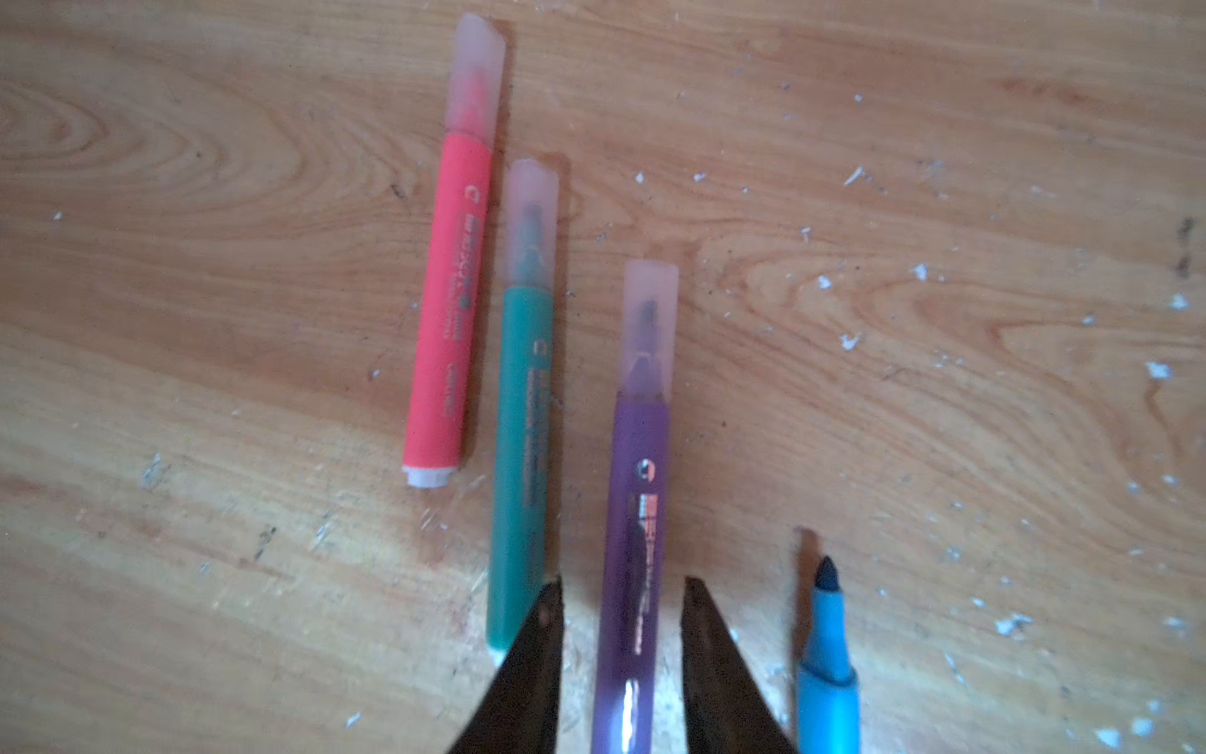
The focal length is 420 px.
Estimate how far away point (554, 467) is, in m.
0.13
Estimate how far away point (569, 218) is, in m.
0.14
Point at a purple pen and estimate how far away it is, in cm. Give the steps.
Pixel: (636, 457)
Opposite edges: (607, 506), (666, 509)
Span in pixels = √((666 − 607)² + (509 − 506)²) = 59 px
Physical span ≈ 1.6 cm
Distance = focal length × physical span / span in pixels = 420 × 1.6 / 59 = 11.4 cm
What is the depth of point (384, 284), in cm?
14.2
